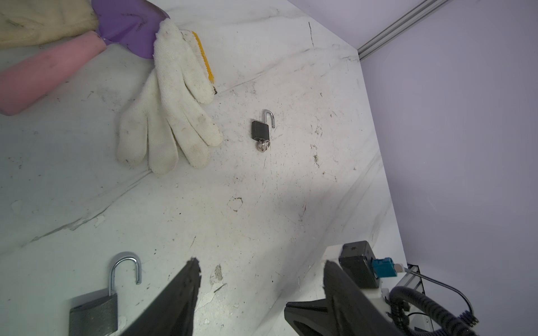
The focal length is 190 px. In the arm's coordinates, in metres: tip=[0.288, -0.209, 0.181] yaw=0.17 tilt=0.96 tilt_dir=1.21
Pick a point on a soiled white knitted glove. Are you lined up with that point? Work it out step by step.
Soiled white knitted glove: pixel (169, 116)
Spot straight below the gripper: (179, 251)
Gap right in the image ~ -0.035 m
Gap up in the image ~ 0.142 m
Image right, in the arm's axes = (cos(yaw), sin(yaw)) = (cos(0.17), sin(0.17)) = (0.986, 0.169)
Image up, in the arm's axes = (-sin(yaw), cos(yaw)) = (-0.169, 0.986)
Move = gap right * image right + gap up * image up = -0.035 * (0.986, 0.169) + 0.142 * (-0.169, 0.986) = (-0.059, 0.134) m
New position = tip + move = (0.288, -0.209) + (-0.059, 0.134) = (0.229, -0.075) m
Distance to move = sqrt((-0.059)**2 + 0.134**2) = 0.146 m
Lined up (within 0.02 m)? 0.146 >= 0.02, so no
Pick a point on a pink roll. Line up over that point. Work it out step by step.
Pink roll: pixel (43, 78)
Spot straight below the gripper: (179, 251)
Gap right in the image ~ -0.136 m
Gap up in the image ~ 0.139 m
Image right, in the arm's axes = (cos(yaw), sin(yaw)) = (cos(0.17), sin(0.17)) = (0.986, 0.169)
Image up, in the arm's axes = (-sin(yaw), cos(yaw)) = (-0.169, 0.986)
Move = gap right * image right + gap up * image up = -0.136 * (0.986, 0.169) + 0.139 * (-0.169, 0.986) = (-0.158, 0.114) m
New position = tip + move = (0.288, -0.209) + (-0.158, 0.114) = (0.130, -0.095) m
Distance to move = sqrt((-0.158)**2 + 0.114**2) = 0.195 m
Lined up to begin with (within 0.02 m)? 0.195 >= 0.02, so no
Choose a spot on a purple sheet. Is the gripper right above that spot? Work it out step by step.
Purple sheet: pixel (128, 26)
Spot straight below the gripper: (179, 251)
Gap right in the image ~ -0.091 m
Gap up in the image ~ 0.226 m
Image right, in the arm's axes = (cos(yaw), sin(yaw)) = (cos(0.17), sin(0.17)) = (0.986, 0.169)
Image up, in the arm's axes = (-sin(yaw), cos(yaw)) = (-0.169, 0.986)
Move = gap right * image right + gap up * image up = -0.091 * (0.986, 0.169) + 0.226 * (-0.169, 0.986) = (-0.128, 0.207) m
New position = tip + move = (0.288, -0.209) + (-0.128, 0.207) = (0.160, -0.002) m
Distance to move = sqrt((-0.128)**2 + 0.207**2) = 0.243 m
Lined up (within 0.02 m)? 0.243 >= 0.02, so no
